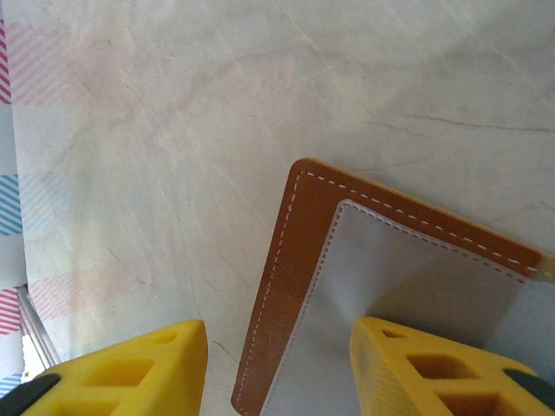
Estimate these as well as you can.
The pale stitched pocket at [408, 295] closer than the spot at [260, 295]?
Yes

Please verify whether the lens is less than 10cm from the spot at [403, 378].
Yes

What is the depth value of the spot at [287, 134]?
~10.6cm

